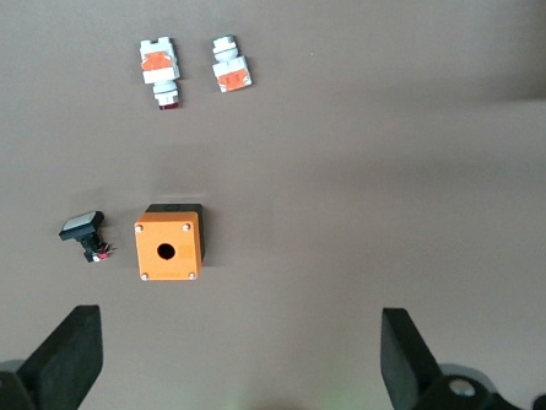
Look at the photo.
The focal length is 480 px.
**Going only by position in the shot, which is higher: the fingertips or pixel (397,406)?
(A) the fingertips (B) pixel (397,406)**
A

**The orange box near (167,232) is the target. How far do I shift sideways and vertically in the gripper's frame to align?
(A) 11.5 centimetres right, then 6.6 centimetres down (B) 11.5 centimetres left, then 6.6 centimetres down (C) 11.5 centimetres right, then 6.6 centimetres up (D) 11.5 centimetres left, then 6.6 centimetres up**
B

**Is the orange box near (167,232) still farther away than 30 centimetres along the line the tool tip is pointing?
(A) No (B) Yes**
B

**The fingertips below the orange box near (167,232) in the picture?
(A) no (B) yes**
B

